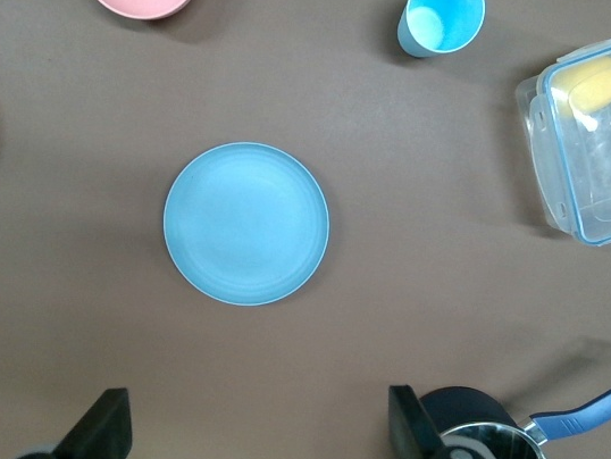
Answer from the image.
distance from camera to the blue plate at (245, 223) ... 21.5 inches
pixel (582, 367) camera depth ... 23.9 inches
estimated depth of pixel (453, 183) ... 21.8 inches
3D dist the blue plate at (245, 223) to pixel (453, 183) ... 10.4 inches
